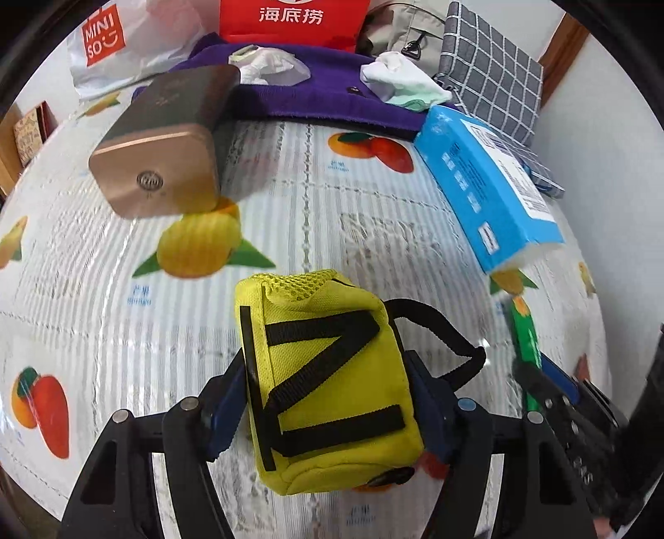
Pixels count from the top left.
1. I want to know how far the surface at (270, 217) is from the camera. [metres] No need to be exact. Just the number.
0.16
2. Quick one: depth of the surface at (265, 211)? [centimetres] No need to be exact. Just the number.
16
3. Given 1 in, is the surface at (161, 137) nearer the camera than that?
no
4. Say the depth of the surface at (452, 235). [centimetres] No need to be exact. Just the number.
19
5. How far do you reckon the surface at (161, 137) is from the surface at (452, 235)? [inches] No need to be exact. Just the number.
8
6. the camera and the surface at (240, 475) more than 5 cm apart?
yes
